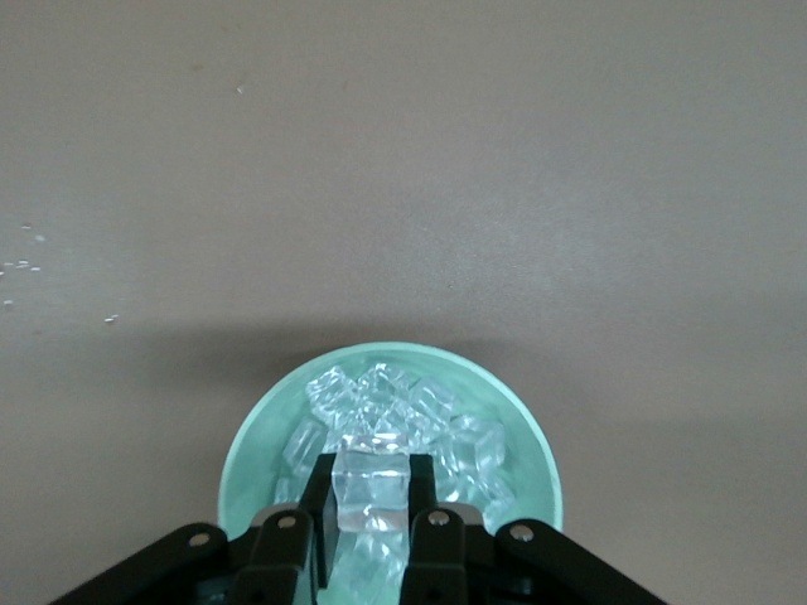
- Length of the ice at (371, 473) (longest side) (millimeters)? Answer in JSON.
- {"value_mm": 30}
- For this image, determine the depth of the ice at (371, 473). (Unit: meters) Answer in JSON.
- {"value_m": 0.14}
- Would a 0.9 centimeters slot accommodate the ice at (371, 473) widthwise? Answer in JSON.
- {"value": false}
